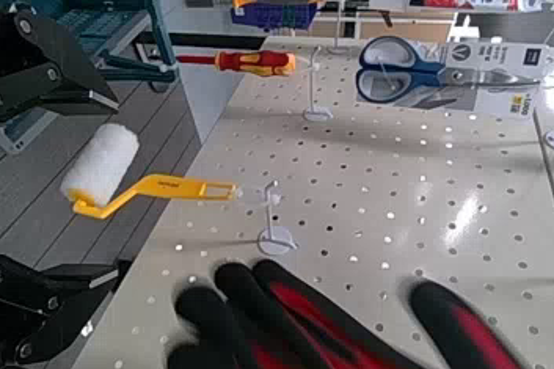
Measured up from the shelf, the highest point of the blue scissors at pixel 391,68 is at 99 millimetres.
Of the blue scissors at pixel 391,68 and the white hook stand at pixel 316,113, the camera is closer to the blue scissors.
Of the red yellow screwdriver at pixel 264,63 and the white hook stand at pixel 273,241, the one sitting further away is the red yellow screwdriver.
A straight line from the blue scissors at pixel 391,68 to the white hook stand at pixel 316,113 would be 120 millimetres long.
